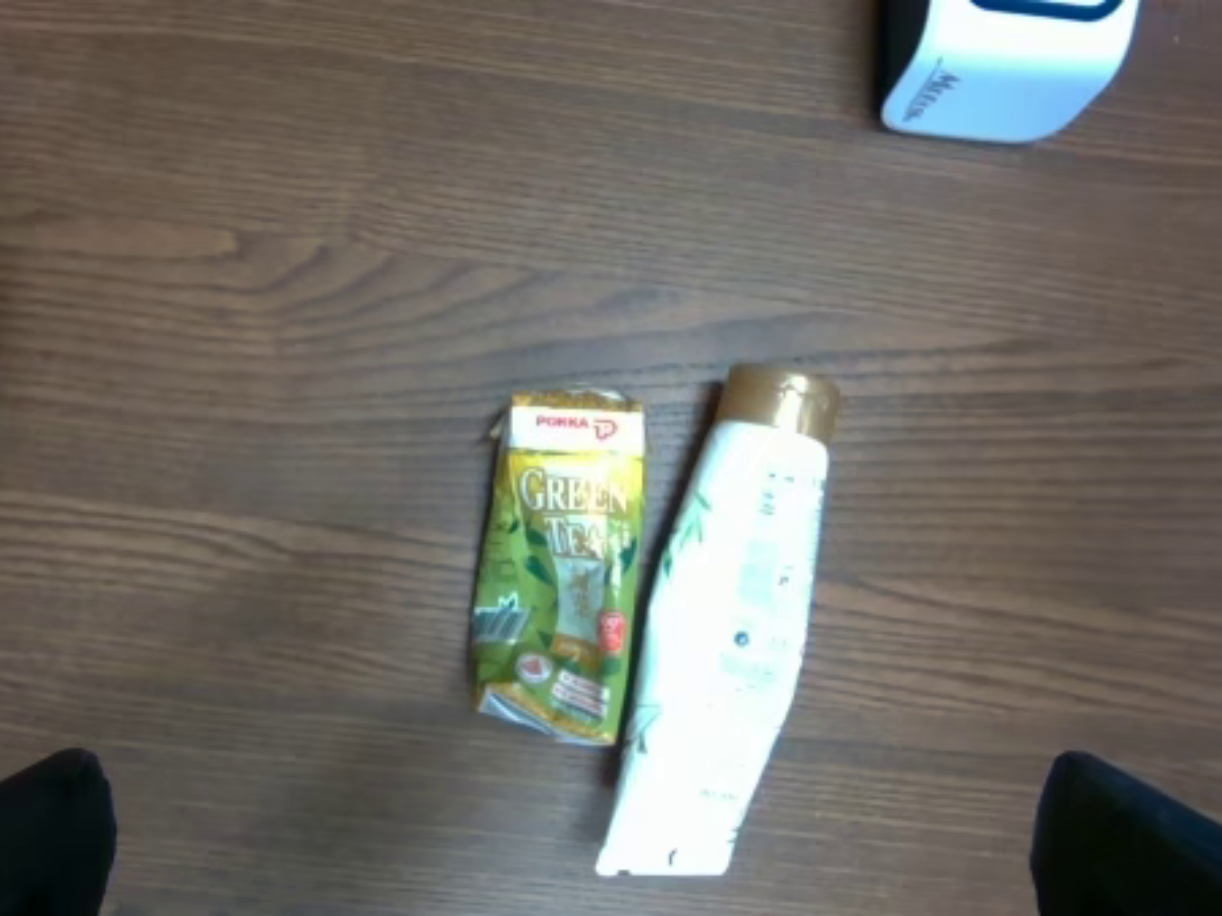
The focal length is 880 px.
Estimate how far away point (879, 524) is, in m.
0.398
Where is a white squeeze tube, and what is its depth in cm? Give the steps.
Position in the image: (732, 584)
Endpoints: (673, 873), (781, 369)
Size in pixels = √((781 - 673)² + (873 - 369)²) = 515 px
Actual size ≈ 20.5 cm
Distance from the camera = focal length · actual size / size in pixels = 880 · 20.5 / 515 = 35.0 cm
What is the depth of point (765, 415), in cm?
35.5
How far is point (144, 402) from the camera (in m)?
0.372
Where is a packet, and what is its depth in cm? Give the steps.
Position in the image: (559, 567)
Endpoints: (541, 731), (578, 392)
Size in pixels = √((578 - 541)² + (731 - 392)²) = 341 px
Actual size ≈ 13.1 cm
Distance from the camera = focal length · actual size / size in pixels = 880 · 13.1 / 341 = 33.8 cm
